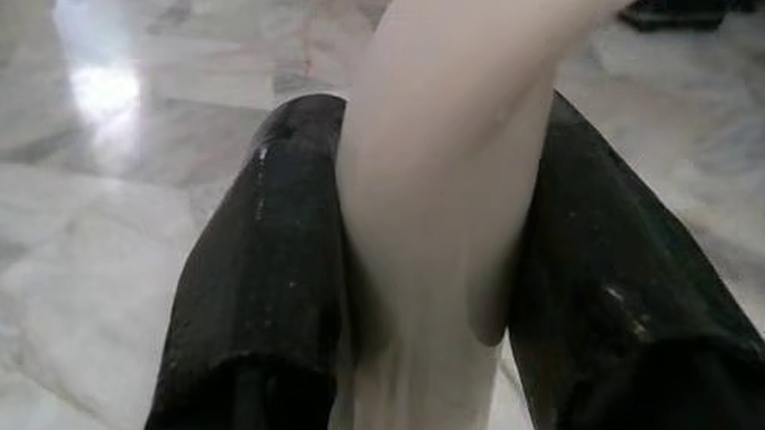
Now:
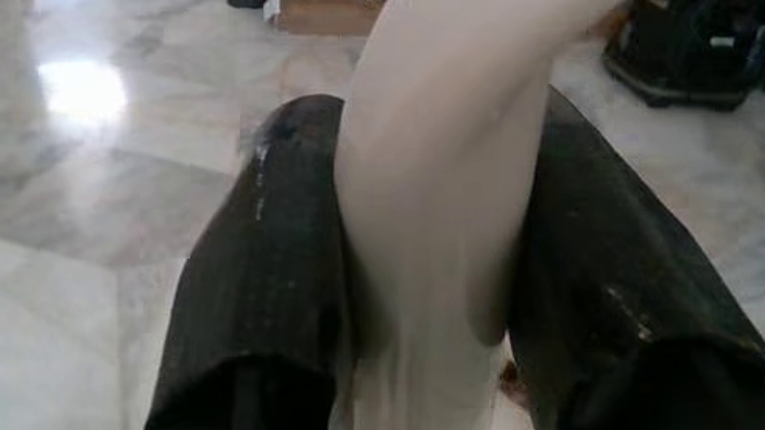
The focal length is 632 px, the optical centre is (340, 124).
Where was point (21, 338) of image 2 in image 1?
[117, 244]
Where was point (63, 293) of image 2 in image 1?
[146, 209]
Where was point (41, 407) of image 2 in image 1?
[145, 290]
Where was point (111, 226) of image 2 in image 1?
[176, 157]
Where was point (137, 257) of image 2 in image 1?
[204, 179]
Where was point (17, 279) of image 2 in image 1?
[105, 202]
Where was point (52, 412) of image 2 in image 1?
[154, 293]
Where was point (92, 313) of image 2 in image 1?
[174, 222]
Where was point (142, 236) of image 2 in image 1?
[205, 162]
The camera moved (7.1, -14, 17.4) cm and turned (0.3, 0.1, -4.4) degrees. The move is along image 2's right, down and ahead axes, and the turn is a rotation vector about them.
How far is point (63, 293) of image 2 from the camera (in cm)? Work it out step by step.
Match in image 1: (146, 209)
Lens distortion: small
With the camera's turn undone = (146, 209) rotated by (-0.3, -0.1, 4.4) degrees = (139, 197)
Disparity in y = 197 - 293 = -96 px
Pixels from centre = 197 - 124 = 73 px
Depth = (focal length * move down - pixels from centre * move ahead) / disparity = (632 * (-14) - 73 * 17.4) / (-96) = (-8848 - 1270.2) / (-96) = -10118.2 / (-96) = 105.4 cm
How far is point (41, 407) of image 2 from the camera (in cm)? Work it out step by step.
Match in image 1: (145, 290)
Lens distortion: small
With the camera's turn undone = (145, 290) rotated by (-0.3, -0.1, 4.4) degrees = (131, 278)
Disparity in y = 278 - 407 = -129 px
Pixels from centre = 278 - 124 = 154 px
Depth = (focal length * move down - pixels from centre * move ahead) / disparity = (632 * (-14) - 154 * 17.4) / (-129) = (-8848 - 2679.6) / (-129) = -11527.6 / (-129) = 89.4 cm
